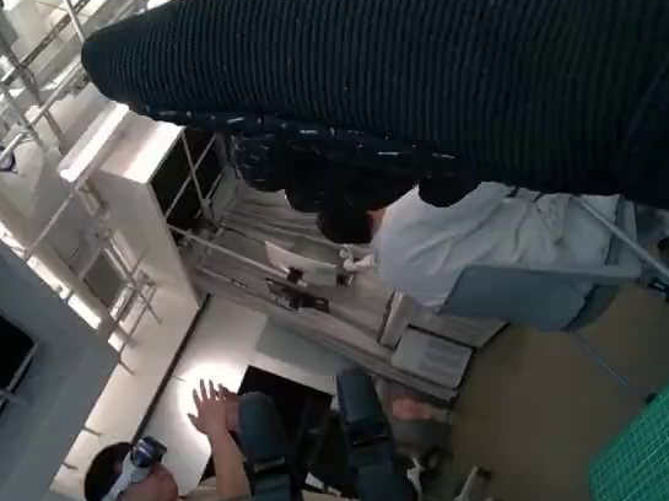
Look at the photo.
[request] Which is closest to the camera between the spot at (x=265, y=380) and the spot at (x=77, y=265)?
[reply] the spot at (x=77, y=265)
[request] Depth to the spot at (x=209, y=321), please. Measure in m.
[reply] 4.38 m
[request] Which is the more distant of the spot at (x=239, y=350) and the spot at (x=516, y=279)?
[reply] the spot at (x=239, y=350)
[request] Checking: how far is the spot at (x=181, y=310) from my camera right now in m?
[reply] 4.33 m
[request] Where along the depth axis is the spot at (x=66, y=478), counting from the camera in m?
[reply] 3.61 m
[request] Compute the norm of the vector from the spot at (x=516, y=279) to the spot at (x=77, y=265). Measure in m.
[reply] 2.80 m
